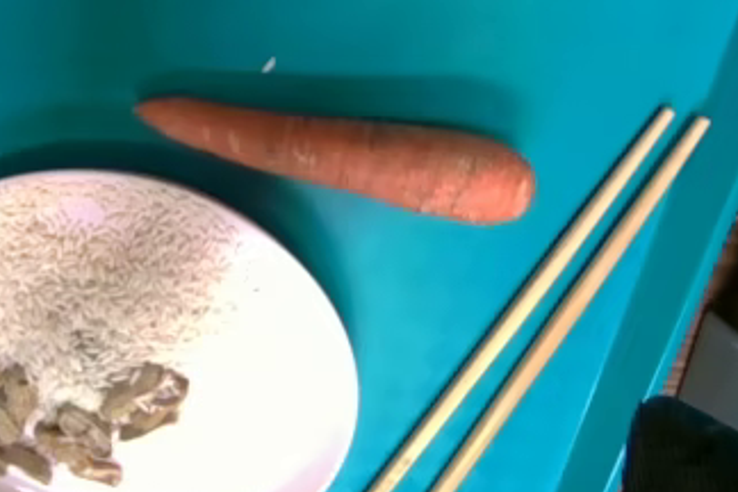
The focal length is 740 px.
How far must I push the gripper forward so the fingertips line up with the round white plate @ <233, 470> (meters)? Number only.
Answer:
0.149
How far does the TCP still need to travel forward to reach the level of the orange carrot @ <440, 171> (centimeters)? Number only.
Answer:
13.8
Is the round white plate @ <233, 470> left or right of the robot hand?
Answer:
left
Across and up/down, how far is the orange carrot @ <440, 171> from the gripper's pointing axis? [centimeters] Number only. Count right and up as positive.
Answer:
(+5.2, -3.3)
